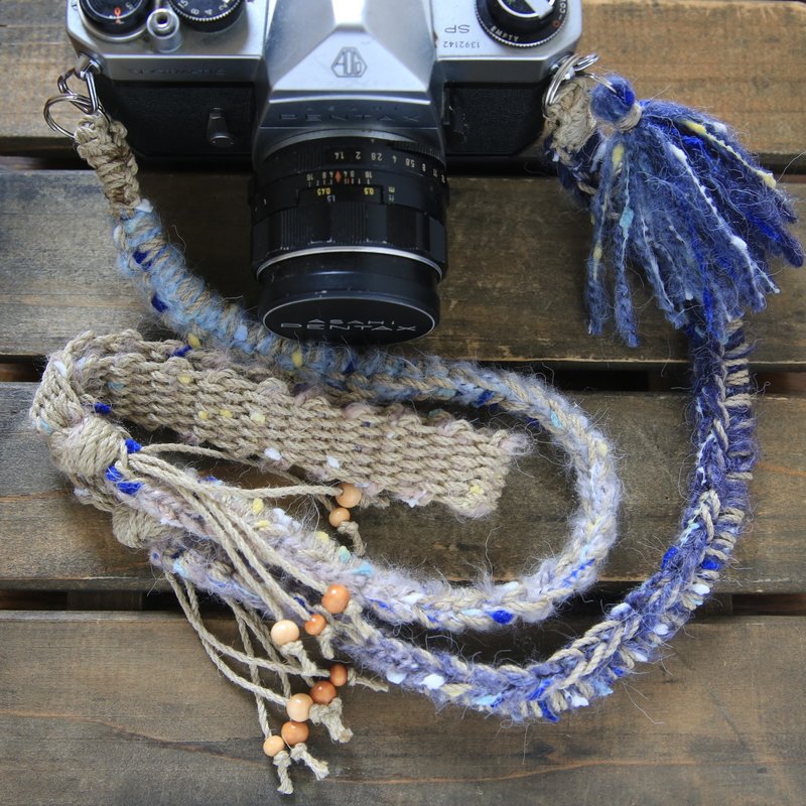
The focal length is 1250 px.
Based on the photo, the length of the focus ring is estimated at 0.06 m.
A grasp on the blue tassel seen at (678, 215) requires a jaw opening of about 0.06 m.
Along the camera's viewing axis, the focus ring is 0.37 m out.
